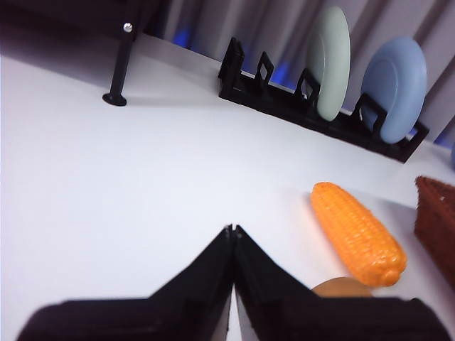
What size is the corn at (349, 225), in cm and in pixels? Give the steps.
Real size ≈ 13.2 cm
Edge pixels: (316, 184), (394, 283)
Size in the image = √((394 − 316)² + (283 − 184)²) = 126 px
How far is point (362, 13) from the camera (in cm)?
74.7
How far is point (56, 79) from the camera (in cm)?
39.3
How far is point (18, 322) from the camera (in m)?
0.176
